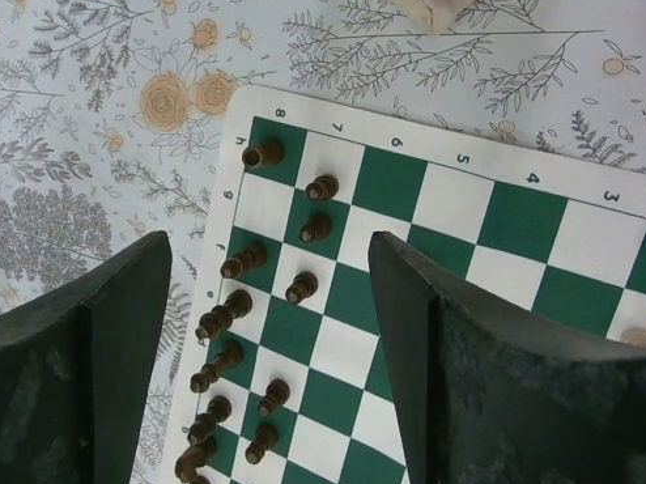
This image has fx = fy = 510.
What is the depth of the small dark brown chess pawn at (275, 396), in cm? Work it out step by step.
True size ≈ 2.5 cm
Edge pixels: (265, 416), (283, 382)
Size in the image = √((283 - 265)² + (416 - 382)²) = 38 px
Distance = focal length · true size / size in the image = 510 · 2.5 / 38 = 33.6 cm
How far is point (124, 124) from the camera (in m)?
0.372
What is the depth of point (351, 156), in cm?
30.7
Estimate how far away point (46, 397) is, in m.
0.071
